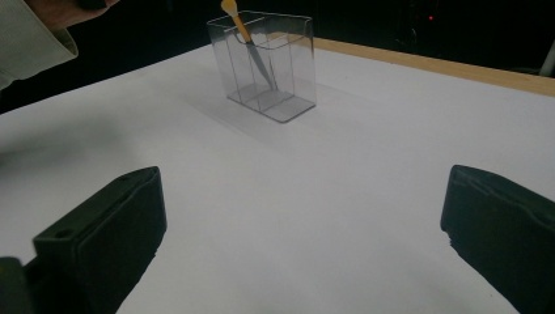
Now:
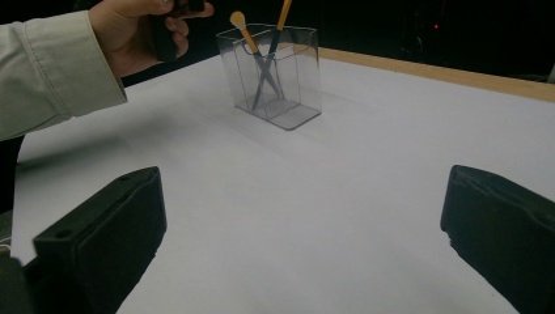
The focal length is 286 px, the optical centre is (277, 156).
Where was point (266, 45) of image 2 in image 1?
[259, 34]
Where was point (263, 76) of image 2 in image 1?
[256, 66]
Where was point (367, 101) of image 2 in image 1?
[363, 93]
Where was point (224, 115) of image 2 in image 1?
[215, 107]
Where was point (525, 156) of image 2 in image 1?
[523, 151]
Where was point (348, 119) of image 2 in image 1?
[344, 112]
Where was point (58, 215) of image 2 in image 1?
[39, 211]
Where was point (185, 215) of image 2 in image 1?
[174, 211]
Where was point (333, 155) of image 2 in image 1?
[328, 149]
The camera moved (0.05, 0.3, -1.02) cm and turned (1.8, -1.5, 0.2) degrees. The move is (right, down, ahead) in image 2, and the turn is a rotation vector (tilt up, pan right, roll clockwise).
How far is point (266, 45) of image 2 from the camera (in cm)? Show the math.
Match in image 1: (259, 34)
Lens distortion: small
Without the rotation = (259, 34) rotated by (-1.8, 1.5, -0.2) degrees = (266, 45)
Disparity in x = 266 - 266 = 0 px, too small to triangulate
Estimated depth ~ 36.1 cm
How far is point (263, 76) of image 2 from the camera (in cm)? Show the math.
Match in image 1: (256, 66)
Lens distortion: small
Without the rotation = (256, 66) rotated by (-1.8, 1.5, -0.2) degrees = (263, 76)
Disparity in x = 263 - 263 = 0 px, too small to triangulate
Estimated depth ~ 32.3 cm
